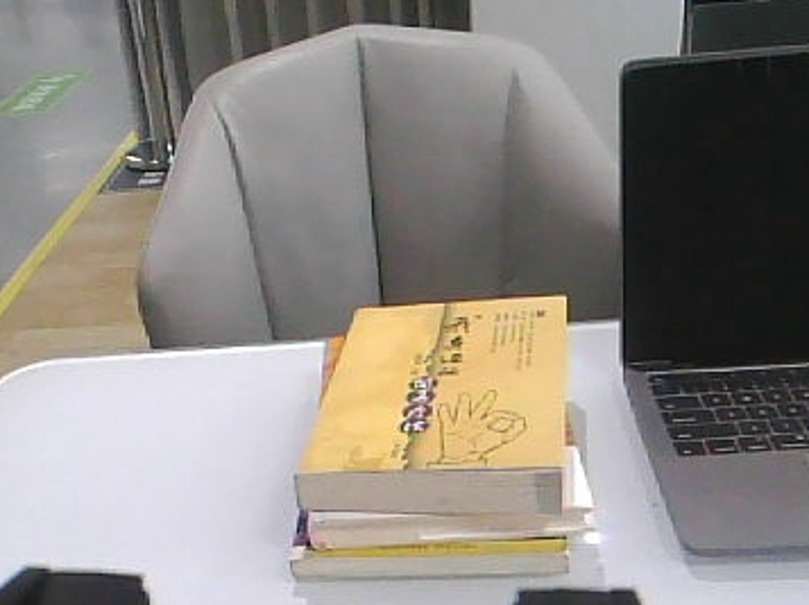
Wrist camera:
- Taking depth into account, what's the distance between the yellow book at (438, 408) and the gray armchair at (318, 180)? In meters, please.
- 0.520 m
